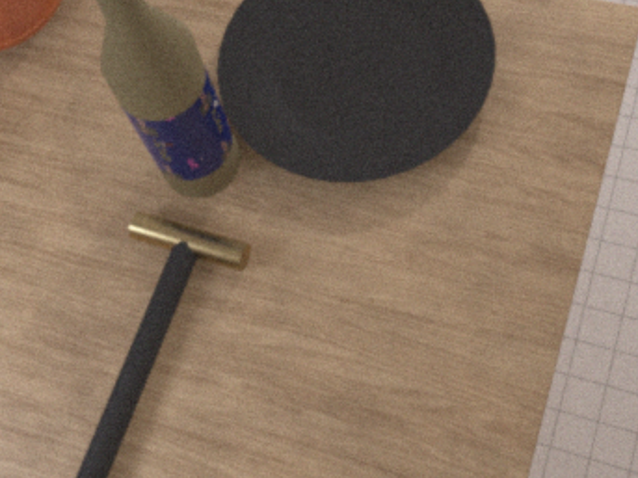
the hammer located at (142, 358) distance to camera ... 31.2 inches
point (188, 185) depth ... 33.2 inches
depth at point (285, 153) ... 33.9 inches
lens-to-point (198, 136) distance ... 30.5 inches
point (131, 84) distance from viewpoint ... 27.3 inches
